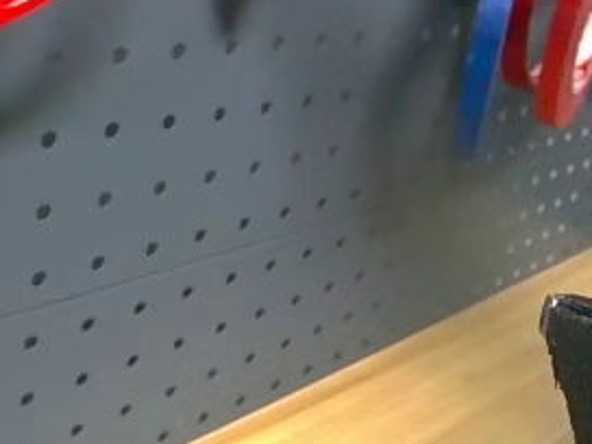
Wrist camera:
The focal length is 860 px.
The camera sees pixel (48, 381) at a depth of 30.9 centimetres.
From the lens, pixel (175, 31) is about 28.1 centimetres away.
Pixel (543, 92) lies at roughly 44.0 centimetres from the camera.
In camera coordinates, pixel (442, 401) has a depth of 46.0 centimetres.
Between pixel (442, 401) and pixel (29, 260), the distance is 25.9 centimetres.
